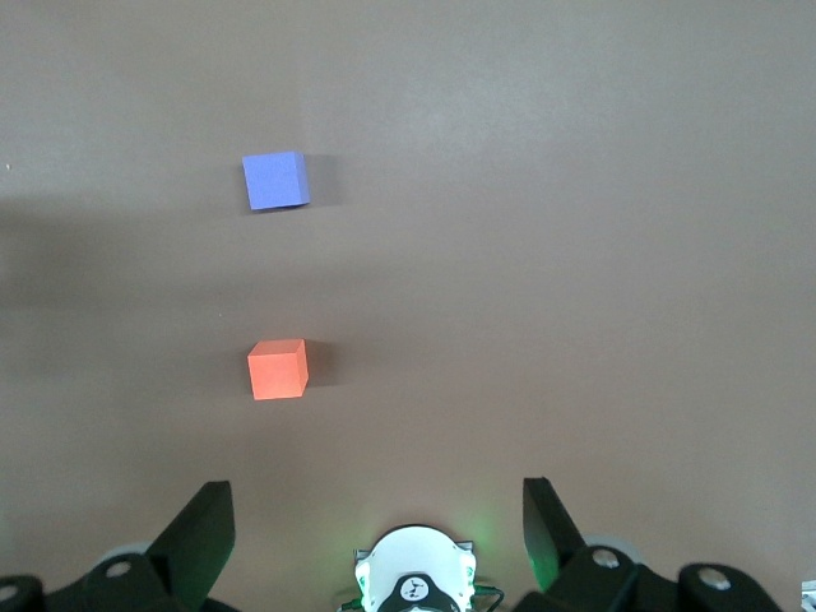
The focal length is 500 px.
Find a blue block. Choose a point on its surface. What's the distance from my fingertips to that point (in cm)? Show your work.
Where the fingertips would meet: at (378, 487), depth ≈ 16.4 cm
Blue block: at (276, 175), depth ≈ 56.0 cm
Ahead = object depth − fingertip depth = 56.0 − 16.4 = 39.6 cm
Right of the fingertips ≈ -14.3 cm
Down from the fingertips ≈ -21.1 cm
Straight-line distance = √(ahead² + right² + down²) = √(39.6² + (-14.3)² + (-21.1)²) = 47.1 cm
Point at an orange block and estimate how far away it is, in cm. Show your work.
Position in the image: (278, 370)
Edge pixels: (275, 341), (280, 398)
Size in pixels = √((280 − 275)² + (398 − 341)²) = 57 px
True size ≈ 7.6 cm
Depth = focal length × true size ÷ size in pixels = 500 × 7.6 ÷ 57 = 66.7 cm
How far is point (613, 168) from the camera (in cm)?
62.3
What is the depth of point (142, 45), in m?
0.57
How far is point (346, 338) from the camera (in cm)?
67.6
